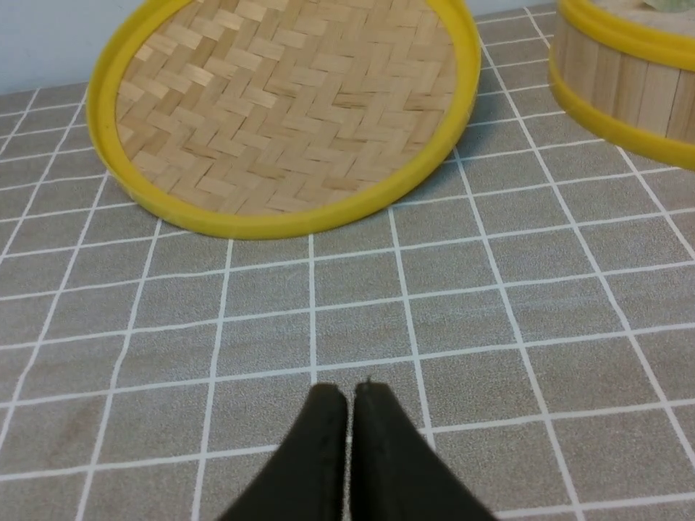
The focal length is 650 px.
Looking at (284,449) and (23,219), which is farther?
(23,219)

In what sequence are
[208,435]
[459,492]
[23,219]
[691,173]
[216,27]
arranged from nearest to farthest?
[459,492]
[208,435]
[691,173]
[23,219]
[216,27]

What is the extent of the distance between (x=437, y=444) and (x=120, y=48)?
37.3cm

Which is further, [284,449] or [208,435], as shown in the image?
[208,435]

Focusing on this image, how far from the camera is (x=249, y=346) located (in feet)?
1.034

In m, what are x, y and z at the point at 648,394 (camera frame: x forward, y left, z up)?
(0.270, -0.123, -0.055)

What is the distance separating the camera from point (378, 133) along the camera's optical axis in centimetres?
41.6

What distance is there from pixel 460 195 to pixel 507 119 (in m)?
0.088

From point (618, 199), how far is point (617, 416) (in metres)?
0.146

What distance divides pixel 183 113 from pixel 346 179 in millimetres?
136

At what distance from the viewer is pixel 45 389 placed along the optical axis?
0.310 m

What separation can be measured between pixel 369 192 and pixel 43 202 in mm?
223

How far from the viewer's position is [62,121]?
0.523 meters

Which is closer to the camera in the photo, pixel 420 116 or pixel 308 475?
pixel 308 475

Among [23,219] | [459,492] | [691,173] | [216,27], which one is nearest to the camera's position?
[459,492]

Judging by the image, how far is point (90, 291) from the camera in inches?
14.21

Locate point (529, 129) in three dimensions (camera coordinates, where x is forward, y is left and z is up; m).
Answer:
(0.429, -0.118, 0.085)

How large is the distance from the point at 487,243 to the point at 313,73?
0.634 feet

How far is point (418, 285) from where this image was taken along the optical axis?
33.3 centimetres

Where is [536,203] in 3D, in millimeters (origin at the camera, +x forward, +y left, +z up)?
(372, -107, 32)

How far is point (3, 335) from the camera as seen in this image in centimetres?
34.2

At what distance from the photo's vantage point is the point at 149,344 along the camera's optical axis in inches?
12.78

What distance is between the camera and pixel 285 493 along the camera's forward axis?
3.09 inches
